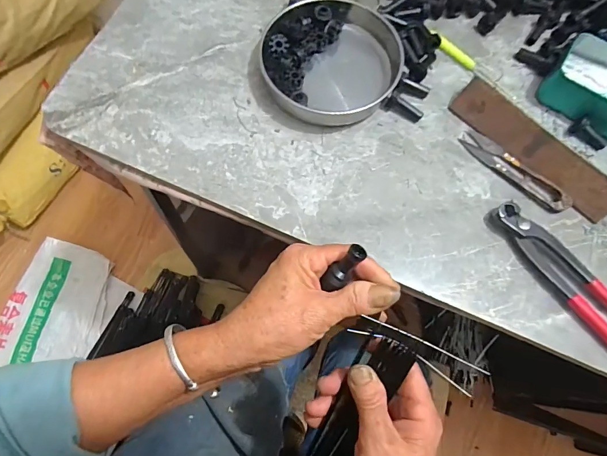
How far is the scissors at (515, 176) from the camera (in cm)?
36.5
